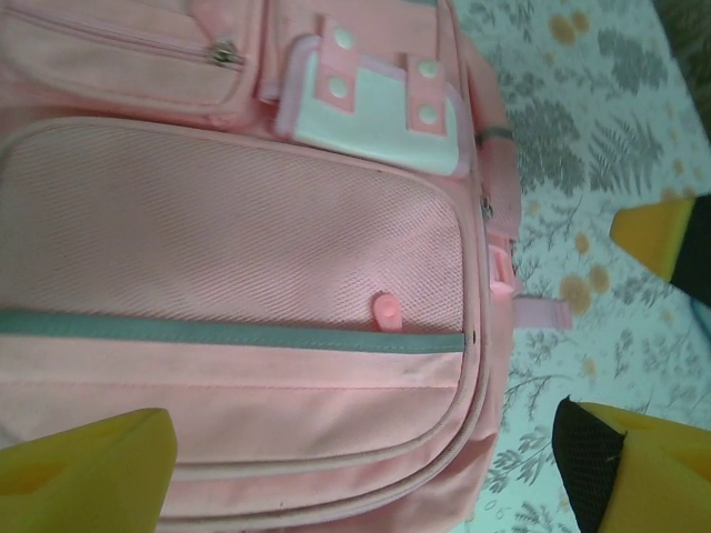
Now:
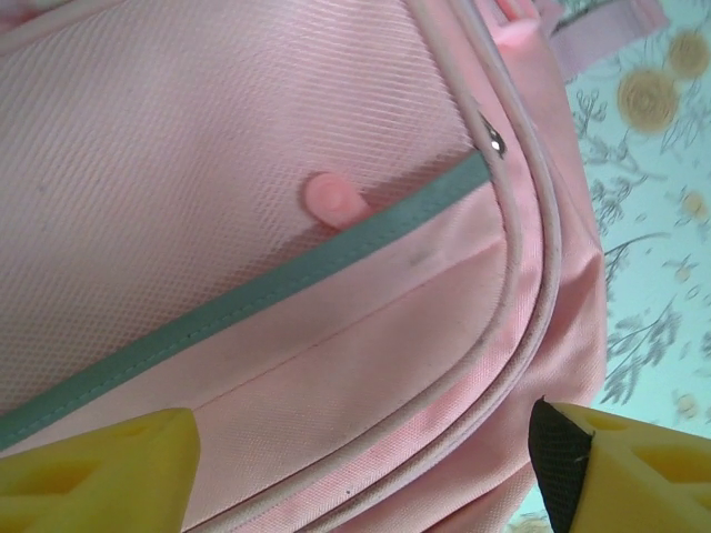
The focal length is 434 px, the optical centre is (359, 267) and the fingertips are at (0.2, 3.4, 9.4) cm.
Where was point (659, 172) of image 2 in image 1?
[574, 340]
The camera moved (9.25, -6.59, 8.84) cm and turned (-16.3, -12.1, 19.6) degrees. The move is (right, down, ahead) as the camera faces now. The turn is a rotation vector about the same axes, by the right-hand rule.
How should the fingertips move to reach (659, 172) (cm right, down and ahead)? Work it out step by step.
In image 1: (574, 340)
Lens distortion: small
With the camera's turn undone = (574, 340) rotated by (16.3, 12.1, -19.6) degrees = (700, 112)
Disparity in y = 112 - 172 = -60 px
Pixels from centre = 112 - 267 = -155 px
Depth = (focal length * move down - pixels from centre * move ahead) / disparity = (434 * (-6.59) - (-155) * 8.84) / (-60) = (-2860.06 - (-1370.2)) / (-60) = -1489.86 / (-60) = 24.8 cm
Right of the camera ~ 17.4 cm
Down from the camera ~ -5.5 cm
Offset = (right, down, depth) - fingertips = (17.4, -5.5, 24.8) - (0.2, 3.4, 9.4) = (17.2, -8.9, 15.4) cm
Would closing now pinch that exact spot? no
